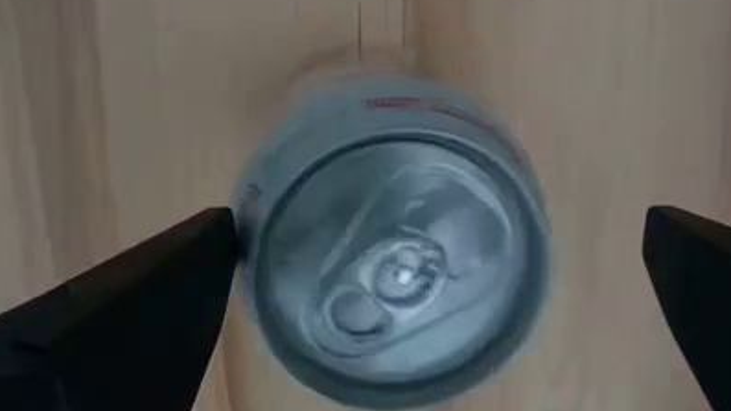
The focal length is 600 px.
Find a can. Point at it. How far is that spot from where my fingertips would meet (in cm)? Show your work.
Where the fingertips would meet: pixel (435, 238), depth: about 11.0 cm
Can: pixel (389, 201), depth: about 10.4 cm
Forward = object depth - fingertip depth = 10.4 - 11.0 = -0.6 cm
Right of the fingertips: about -0.8 cm
Down from the fingertips: about -0.7 cm
Straight-line distance = sqrt(forward^2 + right^2 + down^2) = sqrt((-0.6)^2 + (-0.8)^2 + (-0.7)^2) = 1.2 cm
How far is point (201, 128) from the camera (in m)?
0.219
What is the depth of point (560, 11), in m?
0.225
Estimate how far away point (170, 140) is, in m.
0.219
